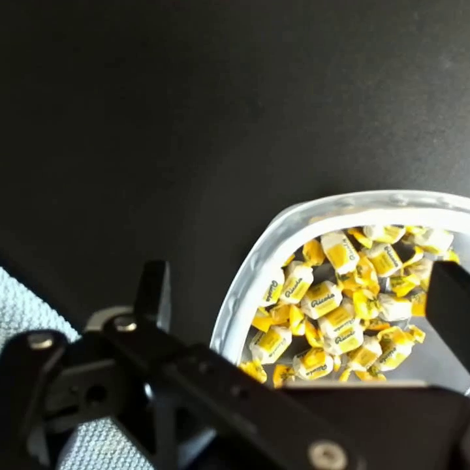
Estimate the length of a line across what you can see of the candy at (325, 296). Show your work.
True size: about 2.4 cm
Edge pixels: (303, 309), (340, 288)
Size in pixels = sqrt((340 - 303)^2 + (309 - 288)^2) = 43 px
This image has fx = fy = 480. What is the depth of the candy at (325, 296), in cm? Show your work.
Distance = focal length * true size / size in pixels = 480 * 2.4 / 43 = 26.8 cm
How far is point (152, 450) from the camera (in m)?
0.105
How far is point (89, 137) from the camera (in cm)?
22.0
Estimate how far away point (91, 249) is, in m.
0.247
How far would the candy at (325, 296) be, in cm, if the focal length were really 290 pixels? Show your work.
Distance = focal length * true size / size in pixels = 290 * 2.4 / 43 = 16.2 cm
